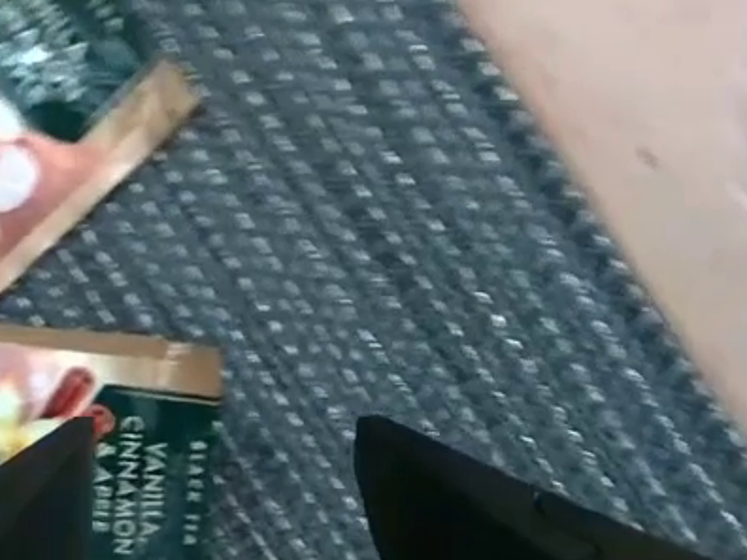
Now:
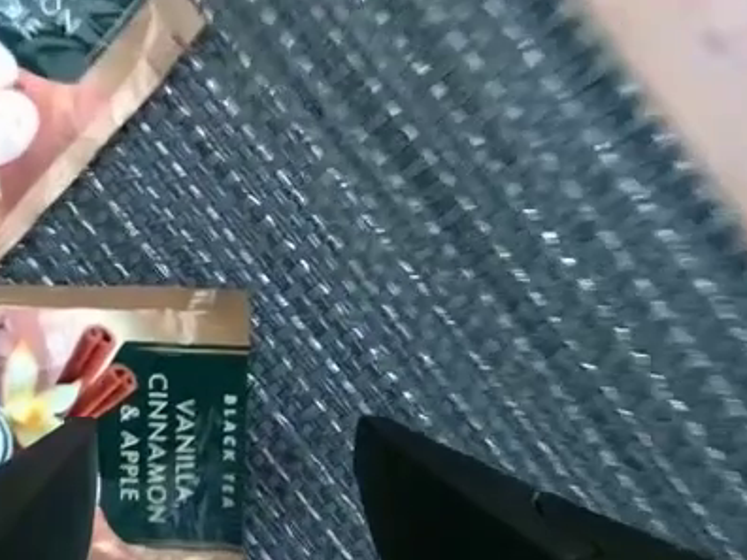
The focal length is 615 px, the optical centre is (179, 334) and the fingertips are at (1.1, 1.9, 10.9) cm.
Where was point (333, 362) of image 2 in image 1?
[296, 416]
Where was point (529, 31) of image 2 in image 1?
[487, 133]
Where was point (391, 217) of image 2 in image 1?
[357, 289]
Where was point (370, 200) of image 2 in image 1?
[339, 272]
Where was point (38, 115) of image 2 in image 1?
[39, 170]
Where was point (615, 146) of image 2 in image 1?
[559, 243]
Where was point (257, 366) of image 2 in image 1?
[225, 416]
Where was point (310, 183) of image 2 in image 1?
[284, 252]
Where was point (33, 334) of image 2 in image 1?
[19, 370]
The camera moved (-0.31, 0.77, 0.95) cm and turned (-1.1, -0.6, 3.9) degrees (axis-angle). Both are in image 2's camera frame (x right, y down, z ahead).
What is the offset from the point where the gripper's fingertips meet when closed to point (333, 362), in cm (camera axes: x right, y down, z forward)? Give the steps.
In image 1: (296, 416)
Lens distortion: small
Corrected for the turn = (296, 416) rotated by (1.1, 0.6, -3.9) degrees = (307, 396)
Shift in y = 396 - 362 = 34 px
Pixels from centre = 396 - 334 = 62 px
Depth = (focal length · move down - pixels from centre · move ahead) / shift = (615 · 0.77 - 62 · 0.95) / 34 = (473.55 - 58.9) / 34 = 414.65 / 34 = 12.2 cm
Right of the camera = (x - centre x) · depth / focal length = (333 - 179) · 12.2 / 615 = 3.1 cm
Down from the camera = (y - centre y) · depth / focal length = (362 - 334) · 12.2 / 615 = 0.6 cm
From the fingertips = (right, down, depth) - fingertips = (3.1, 0.6, 12.2) - (1.1, 1.9, 10.9) = (2.0, -1.3, 1.3) cm
Between the fingers? no
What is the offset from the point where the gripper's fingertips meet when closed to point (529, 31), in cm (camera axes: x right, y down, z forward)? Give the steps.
In image 1: (487, 133)
Lens distortion: small
Corrected for the turn = (487, 133) rotated by (1.1, 0.6, -3.9) degrees = (482, 98)
Shift in y = 98 - 31 = 67 px
Pixels from centre = 98 - 334 = -236 px
Depth = (focal length · move down - pixels from centre · move ahead) / shift = (615 · 0.77 - (-236) · 0.95) / 67 = (473.55 - (-224.2)) / 67 = 697.75 / 67 = 10.4 cm
Right of the camera = (x - centre x) · depth / focal length = (529 - 179) · 10.4 / 615 = 5.9 cm
Down from the camera = (y - centre y) · depth / focal length = (31 - 334) · 10.4 / 615 = -5.1 cm
From the fingertips = (right, down, depth) - fingertips = (5.9, -5.1, 10.4) - (1.1, 1.9, 10.9) = (4.8, -7.0, -0.5) cm
Between the fingers? no
